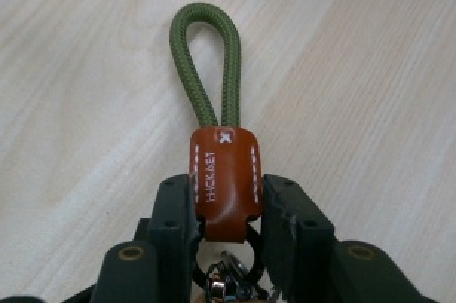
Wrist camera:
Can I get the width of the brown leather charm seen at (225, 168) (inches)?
Roughly 0.8 inches.
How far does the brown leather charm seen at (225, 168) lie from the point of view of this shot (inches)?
Roughly 3.8 inches.
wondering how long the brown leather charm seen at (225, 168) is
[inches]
Roughly 1.4 inches.
